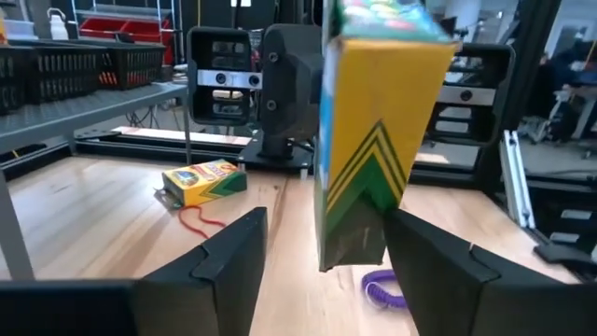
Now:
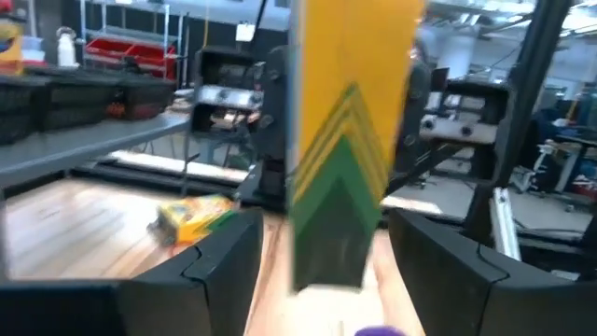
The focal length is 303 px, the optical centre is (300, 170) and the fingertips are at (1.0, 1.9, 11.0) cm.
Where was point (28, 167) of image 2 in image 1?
[23, 132]
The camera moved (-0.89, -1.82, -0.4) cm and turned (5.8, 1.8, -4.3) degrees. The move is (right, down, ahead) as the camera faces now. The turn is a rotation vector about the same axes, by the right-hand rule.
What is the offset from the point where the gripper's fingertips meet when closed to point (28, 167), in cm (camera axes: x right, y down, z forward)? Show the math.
In image 1: (23, 132)
Lens distortion: small
Corrected for the turn = (23, 132) rotated by (-5.8, -1.8, 4.3) degrees = (11, 141)
Disparity in y = 141 - 167 = -26 px
Pixels from centre = 141 - 170 = -29 px
Depth = (focal length · move down - pixels from centre · move ahead) / disparity = (303 · (-1.82) - (-29) · (-0.4)) / (-26) = (-551.46 - 11.6) / (-26) = -563.06 / (-26) = 21.7 cm
Right of the camera ≈ -19.8 cm
Down from the camera ≈ -0.2 cm
Offset = (right, down, depth) - fingertips = (-19.8, -0.2, 21.7) - (1.0, 1.9, 11.0) = (-20.8, -2.1, 10.7) cm
Between the fingers? no
